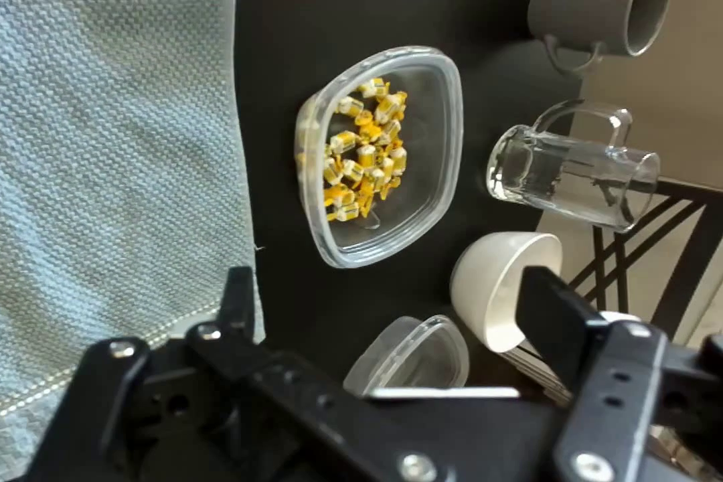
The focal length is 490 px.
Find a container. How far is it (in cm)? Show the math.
Position in the image: (358, 242)
Opposite edges: (369, 57), (396, 252)
Apparent span = sqrt((396 - 369)^2 + (252 - 57)^2) = 197 px
Physical span ≈ 16.2 cm
Depth = focal length * physical span / apparent span = 490 * 16.2 / 197 = 40.3 cm
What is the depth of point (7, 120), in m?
0.271
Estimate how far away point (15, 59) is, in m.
0.264
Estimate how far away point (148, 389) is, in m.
0.107
